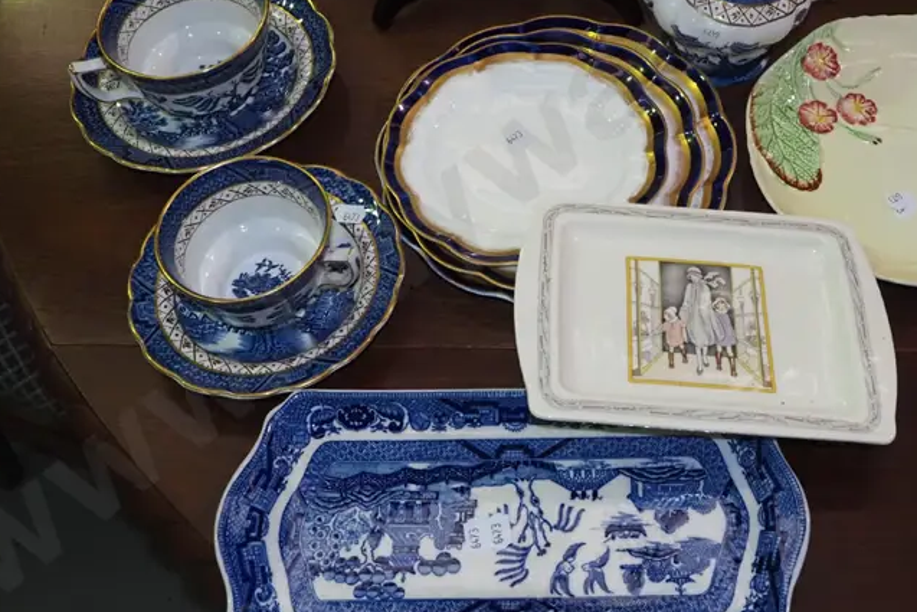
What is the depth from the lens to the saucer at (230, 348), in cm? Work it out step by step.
Opposite edges: (139, 346), (398, 236)
Actual span across the view ≈ 15.6 cm
Span in the image = √((398 − 139)² + (346 − 236)²) = 281 px
Focal length ≈ 1280 px
Distance = focal length × actual span / span in the image = 1280 × 15.6 / 281 = 71.1 cm
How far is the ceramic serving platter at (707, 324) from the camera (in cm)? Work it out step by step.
Opposite edges: (514, 308), (892, 333)
Actual span across the view ≈ 19.9 cm
Span in the image = √((892 − 514)² + (333 − 308)²) = 379 px
Distance = focal length × actual span / span in the image = 1280 × 19.9 / 379 = 67.2 cm
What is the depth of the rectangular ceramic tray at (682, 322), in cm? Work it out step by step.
Opposite edges: (514, 308), (891, 334)
Actual span across the view ≈ 19.9 cm
Span in the image = √((891 − 514)² + (334 − 308)²) = 378 px
Distance = focal length × actual span / span in the image = 1280 × 19.9 / 378 = 67.4 cm
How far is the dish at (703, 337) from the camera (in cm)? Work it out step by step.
Opposite edges: (513, 309), (891, 333)
Actual span across the view ≈ 20.0 cm
Span in the image = √((891 − 513)² + (333 − 309)²) = 379 px
Distance = focal length × actual span / span in the image = 1280 × 20.0 / 379 = 67.5 cm
